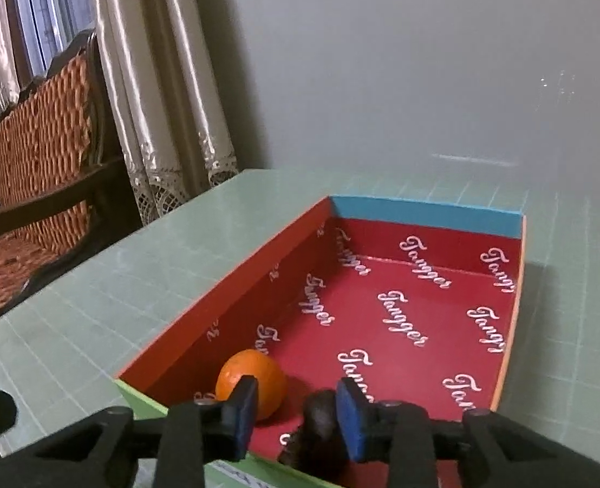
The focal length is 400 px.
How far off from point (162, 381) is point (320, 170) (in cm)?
48.0

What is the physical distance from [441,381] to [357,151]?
46.8 centimetres

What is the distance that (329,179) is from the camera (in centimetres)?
58.1

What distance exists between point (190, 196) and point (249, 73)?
0.26 meters

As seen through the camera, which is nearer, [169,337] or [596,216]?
[169,337]

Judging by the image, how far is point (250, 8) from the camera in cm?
61.7

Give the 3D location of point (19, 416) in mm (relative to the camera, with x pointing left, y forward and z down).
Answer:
(214, 231, 124)

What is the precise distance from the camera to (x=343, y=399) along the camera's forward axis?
0.11 m

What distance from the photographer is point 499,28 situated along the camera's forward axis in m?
0.41

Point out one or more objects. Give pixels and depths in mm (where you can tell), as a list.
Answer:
- orange (253, 369)
- green grid table (89, 301): 375 mm

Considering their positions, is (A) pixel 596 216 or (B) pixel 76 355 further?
(A) pixel 596 216

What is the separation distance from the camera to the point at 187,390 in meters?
0.21

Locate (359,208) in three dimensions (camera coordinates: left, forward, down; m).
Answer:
(-0.050, 0.336, -0.030)

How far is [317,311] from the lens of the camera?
0.29 metres

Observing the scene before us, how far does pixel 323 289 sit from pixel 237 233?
0.17 metres

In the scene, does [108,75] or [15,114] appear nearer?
[108,75]

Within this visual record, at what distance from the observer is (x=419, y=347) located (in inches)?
9.51

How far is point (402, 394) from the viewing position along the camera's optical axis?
0.690ft
